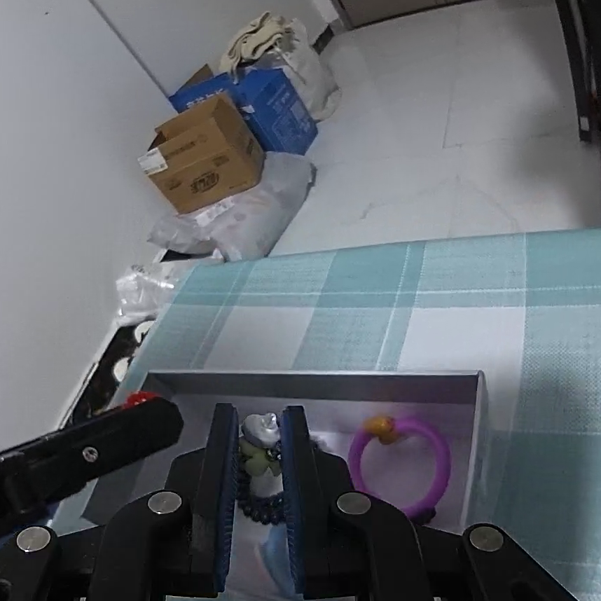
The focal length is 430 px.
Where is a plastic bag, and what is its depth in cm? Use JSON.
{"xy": [242, 225], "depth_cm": 102.6}
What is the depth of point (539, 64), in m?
1.002
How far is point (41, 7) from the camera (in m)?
0.837
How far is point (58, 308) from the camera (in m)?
0.980
